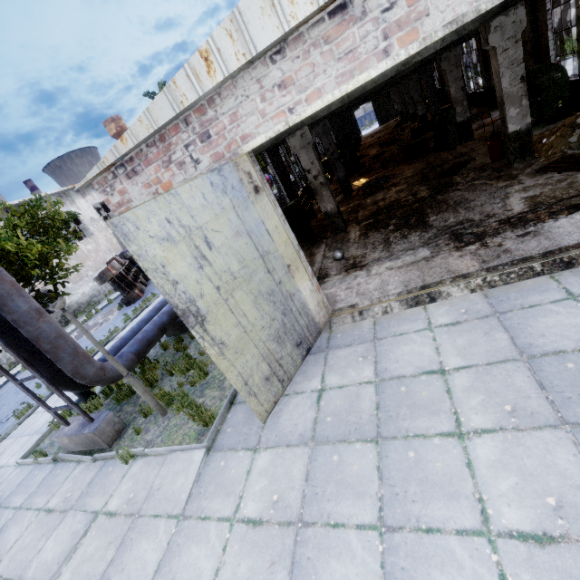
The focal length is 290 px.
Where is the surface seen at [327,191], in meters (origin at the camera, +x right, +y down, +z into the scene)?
(1.37, -3.59, 10.58)

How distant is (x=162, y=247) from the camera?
3.88 meters

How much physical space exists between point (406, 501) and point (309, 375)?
265cm

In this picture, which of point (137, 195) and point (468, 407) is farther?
point (137, 195)

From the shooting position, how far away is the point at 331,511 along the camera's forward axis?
3.45 metres

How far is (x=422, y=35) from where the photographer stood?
12.9 ft

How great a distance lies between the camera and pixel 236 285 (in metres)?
4.75

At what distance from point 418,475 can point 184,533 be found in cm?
331

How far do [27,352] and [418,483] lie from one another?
836cm

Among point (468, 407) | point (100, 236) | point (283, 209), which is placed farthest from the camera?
point (100, 236)

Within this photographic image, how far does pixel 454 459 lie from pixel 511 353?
1.76 metres

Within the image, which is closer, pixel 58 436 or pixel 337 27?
pixel 337 27

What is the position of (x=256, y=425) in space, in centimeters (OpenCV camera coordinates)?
(-60, 241, 515)

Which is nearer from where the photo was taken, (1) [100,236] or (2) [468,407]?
(2) [468,407]

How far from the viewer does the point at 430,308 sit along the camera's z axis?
18.3 feet

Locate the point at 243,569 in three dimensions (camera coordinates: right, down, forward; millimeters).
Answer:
(-542, 3244, 3365)

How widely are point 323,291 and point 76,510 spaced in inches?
272

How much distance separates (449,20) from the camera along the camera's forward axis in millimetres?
3791

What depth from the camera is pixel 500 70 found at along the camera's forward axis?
7.89 meters

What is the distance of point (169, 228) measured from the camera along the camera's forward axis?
13.0ft

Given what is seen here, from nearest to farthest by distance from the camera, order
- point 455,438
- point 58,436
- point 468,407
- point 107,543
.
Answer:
point 455,438, point 468,407, point 107,543, point 58,436

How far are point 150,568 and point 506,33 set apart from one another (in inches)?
523

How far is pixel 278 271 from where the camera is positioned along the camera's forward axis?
551cm
